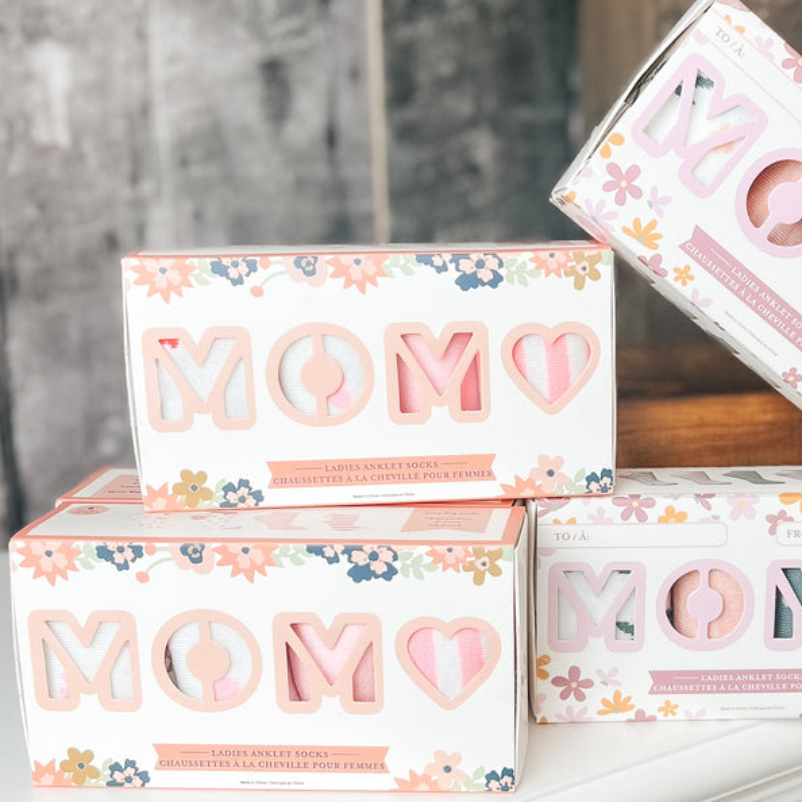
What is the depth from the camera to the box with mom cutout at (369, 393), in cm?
62.2
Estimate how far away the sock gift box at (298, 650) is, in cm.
59.8
